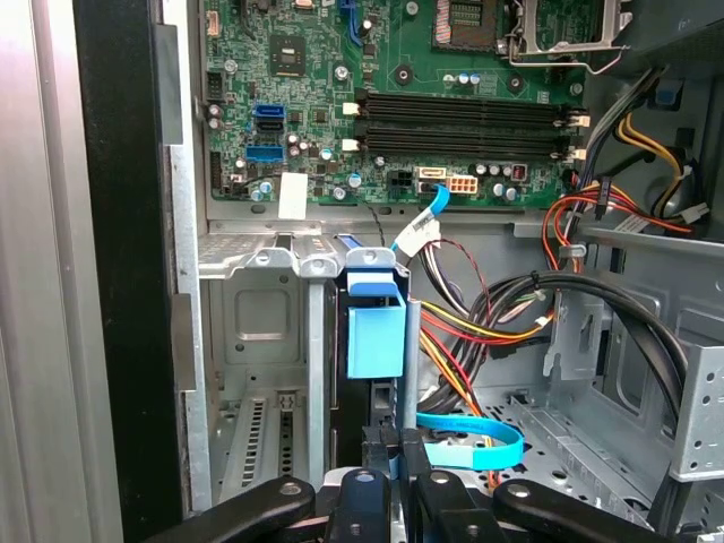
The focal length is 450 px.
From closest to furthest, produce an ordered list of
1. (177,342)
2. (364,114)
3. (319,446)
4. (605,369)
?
(177,342)
(319,446)
(364,114)
(605,369)

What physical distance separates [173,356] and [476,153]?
22.8 centimetres

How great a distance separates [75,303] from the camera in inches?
11.60

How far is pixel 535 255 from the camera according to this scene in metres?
0.332

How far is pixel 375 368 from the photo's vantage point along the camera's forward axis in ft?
0.535

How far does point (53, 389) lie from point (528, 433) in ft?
1.070

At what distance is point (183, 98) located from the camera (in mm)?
128

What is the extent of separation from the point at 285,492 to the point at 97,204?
0.092 m

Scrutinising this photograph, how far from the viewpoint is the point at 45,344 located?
29.6 centimetres

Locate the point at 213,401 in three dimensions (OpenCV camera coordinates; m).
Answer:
(-0.093, 0.077, 0.279)

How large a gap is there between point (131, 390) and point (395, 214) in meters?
0.210

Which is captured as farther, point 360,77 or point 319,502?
point 360,77

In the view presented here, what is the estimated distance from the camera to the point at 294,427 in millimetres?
270

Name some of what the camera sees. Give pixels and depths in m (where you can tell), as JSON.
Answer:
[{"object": "blue flat cable", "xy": [470, 441]}, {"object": "disk", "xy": [375, 334], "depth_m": 0.161}]

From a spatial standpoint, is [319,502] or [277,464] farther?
[277,464]

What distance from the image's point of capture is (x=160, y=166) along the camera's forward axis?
0.125 metres

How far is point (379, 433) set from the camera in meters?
0.159

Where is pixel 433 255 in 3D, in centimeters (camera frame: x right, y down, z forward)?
(4.8, -1.5, 29.8)
